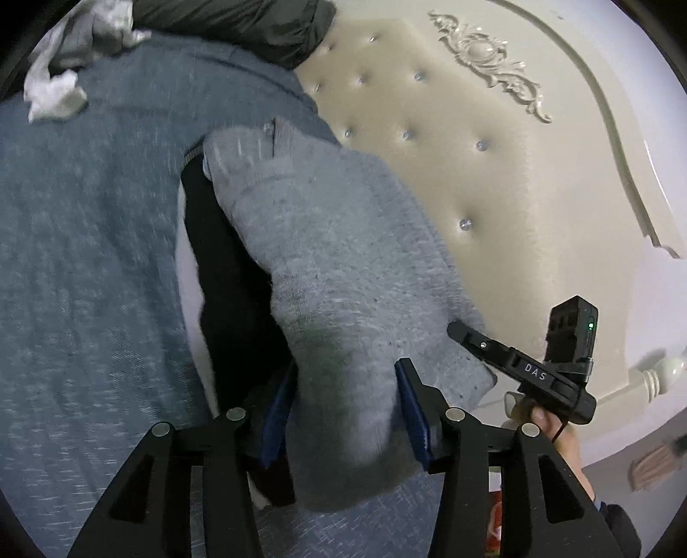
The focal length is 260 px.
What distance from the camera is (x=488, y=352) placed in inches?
8.31

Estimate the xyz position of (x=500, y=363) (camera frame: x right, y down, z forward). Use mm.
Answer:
(132, 61, 191)

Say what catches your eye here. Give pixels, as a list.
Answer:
- folded grey garment (344, 266)

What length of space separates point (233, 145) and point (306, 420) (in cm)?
20.1

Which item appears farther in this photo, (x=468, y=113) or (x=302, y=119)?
(x=302, y=119)

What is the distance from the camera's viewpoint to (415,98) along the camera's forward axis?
1.269 feet

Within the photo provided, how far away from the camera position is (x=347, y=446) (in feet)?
0.28

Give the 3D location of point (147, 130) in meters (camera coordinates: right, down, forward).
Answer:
(-0.246, -0.201, 0.214)

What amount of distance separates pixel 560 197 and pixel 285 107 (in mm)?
537

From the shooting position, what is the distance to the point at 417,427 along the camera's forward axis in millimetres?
73

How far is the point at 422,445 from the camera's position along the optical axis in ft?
0.21

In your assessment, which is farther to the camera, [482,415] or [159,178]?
[482,415]

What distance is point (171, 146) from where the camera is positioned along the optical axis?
236mm

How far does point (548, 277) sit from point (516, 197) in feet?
0.43

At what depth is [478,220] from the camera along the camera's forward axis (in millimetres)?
368

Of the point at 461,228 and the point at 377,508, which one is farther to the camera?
the point at 461,228

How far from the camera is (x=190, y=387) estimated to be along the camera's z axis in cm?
16.3

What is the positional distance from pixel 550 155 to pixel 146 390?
1.865ft
